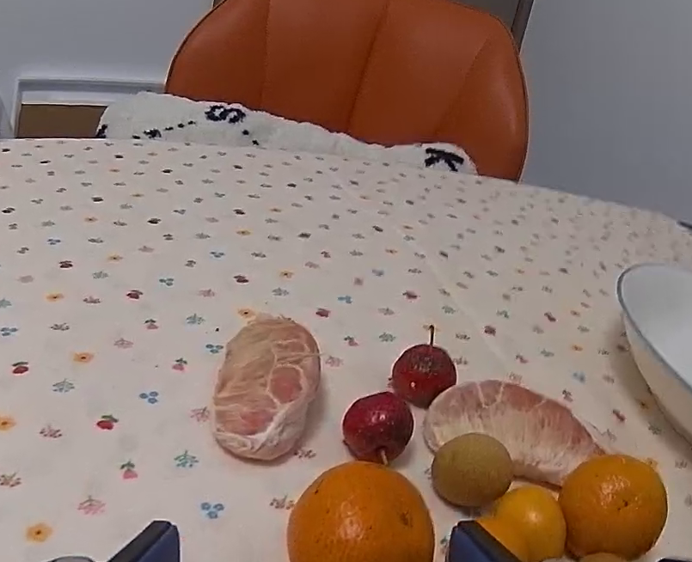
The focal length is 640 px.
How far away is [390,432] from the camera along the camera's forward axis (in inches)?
8.47

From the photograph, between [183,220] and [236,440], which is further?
[183,220]

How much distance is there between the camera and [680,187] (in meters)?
1.218

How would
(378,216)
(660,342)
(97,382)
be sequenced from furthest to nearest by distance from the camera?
1. (378,216)
2. (660,342)
3. (97,382)

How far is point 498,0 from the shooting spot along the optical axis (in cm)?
171.9

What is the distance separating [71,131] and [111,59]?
0.723 feet

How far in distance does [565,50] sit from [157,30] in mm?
1072

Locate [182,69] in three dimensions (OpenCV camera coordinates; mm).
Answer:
(-211, -287, 802)

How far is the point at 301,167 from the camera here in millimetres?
500

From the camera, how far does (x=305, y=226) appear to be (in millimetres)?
395

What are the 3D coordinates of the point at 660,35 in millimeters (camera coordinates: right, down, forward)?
(712, -585, 1267)

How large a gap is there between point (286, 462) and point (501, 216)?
13.62 inches

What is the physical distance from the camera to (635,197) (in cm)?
134.6

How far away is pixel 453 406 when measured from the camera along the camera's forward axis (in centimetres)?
23.9

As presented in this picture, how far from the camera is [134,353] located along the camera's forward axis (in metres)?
0.249

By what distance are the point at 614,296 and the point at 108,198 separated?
13.26 inches

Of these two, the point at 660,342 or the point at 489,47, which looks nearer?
the point at 660,342

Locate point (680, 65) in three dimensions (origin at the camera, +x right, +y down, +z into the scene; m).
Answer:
(0.725, -0.496, 1.215)

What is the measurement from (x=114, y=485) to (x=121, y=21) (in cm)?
159.3

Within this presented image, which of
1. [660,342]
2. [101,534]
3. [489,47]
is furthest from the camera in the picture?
[489,47]

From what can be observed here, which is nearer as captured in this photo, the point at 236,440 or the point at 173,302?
the point at 236,440

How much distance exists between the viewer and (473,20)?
0.823 metres

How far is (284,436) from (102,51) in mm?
1591
